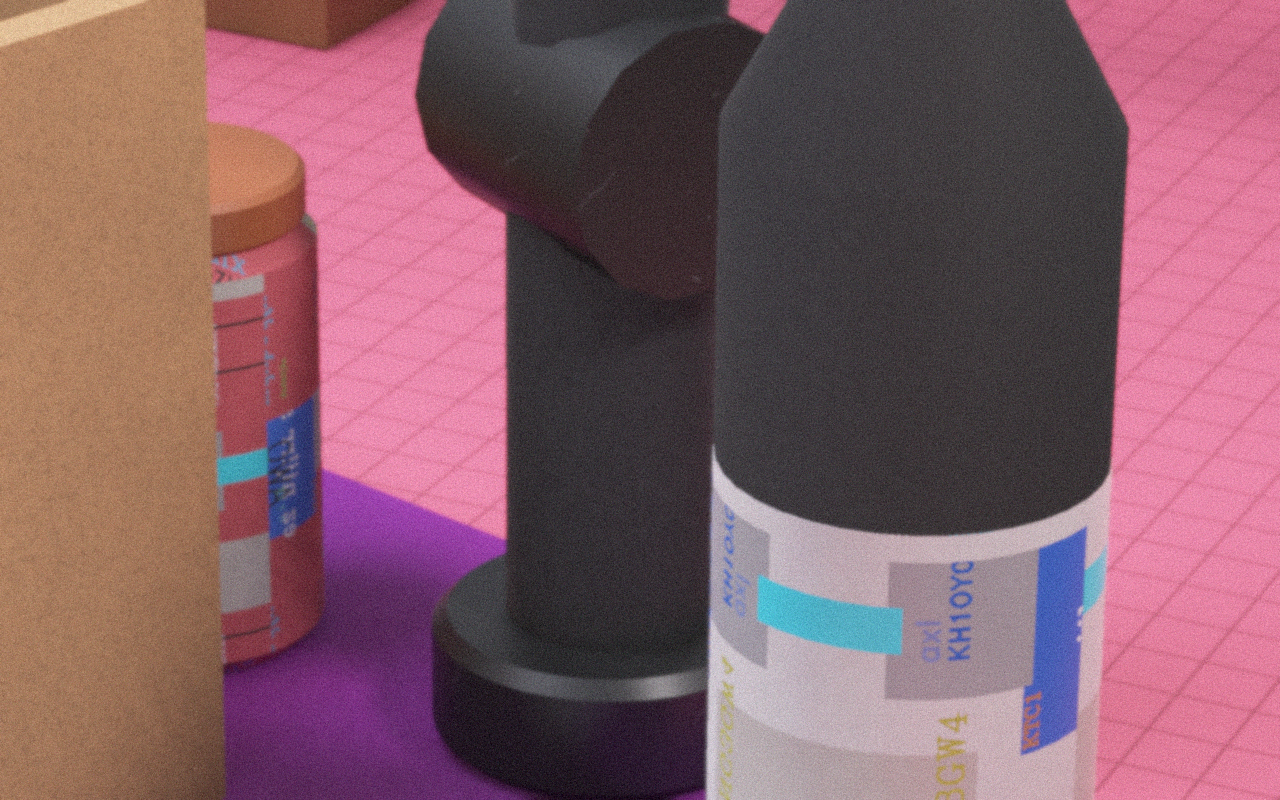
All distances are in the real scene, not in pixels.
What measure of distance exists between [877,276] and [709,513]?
9.79 inches

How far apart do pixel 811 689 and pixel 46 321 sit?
0.219m

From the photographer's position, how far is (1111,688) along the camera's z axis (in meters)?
1.314

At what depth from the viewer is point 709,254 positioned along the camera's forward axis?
1203mm

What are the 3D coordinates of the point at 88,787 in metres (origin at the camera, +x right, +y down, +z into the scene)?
(-0.137, 0.096, 1.212)

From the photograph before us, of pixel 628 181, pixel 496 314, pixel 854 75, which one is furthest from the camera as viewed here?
pixel 496 314

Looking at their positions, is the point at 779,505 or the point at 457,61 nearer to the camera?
the point at 779,505

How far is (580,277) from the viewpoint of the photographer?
121.1 centimetres

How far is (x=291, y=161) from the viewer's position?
1289 mm

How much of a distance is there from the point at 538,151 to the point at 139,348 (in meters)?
0.108

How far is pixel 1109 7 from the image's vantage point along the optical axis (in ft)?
6.002

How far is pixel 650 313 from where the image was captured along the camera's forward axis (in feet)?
3.985

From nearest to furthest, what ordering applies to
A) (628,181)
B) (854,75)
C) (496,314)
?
1. (854,75)
2. (628,181)
3. (496,314)

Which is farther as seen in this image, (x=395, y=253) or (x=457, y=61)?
(x=395, y=253)

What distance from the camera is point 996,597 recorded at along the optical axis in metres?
1.046

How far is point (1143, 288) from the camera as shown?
5.166 feet

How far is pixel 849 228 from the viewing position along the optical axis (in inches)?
39.84

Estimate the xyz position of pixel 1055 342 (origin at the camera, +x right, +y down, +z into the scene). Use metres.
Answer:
(0.088, -0.012, 1.029)

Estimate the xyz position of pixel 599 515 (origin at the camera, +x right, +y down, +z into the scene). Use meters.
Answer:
(-0.010, 0.029, 1.235)

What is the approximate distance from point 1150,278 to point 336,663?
37.7 cm

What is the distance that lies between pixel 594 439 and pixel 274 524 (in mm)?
115

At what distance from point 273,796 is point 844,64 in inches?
12.77

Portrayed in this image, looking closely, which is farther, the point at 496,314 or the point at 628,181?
the point at 496,314
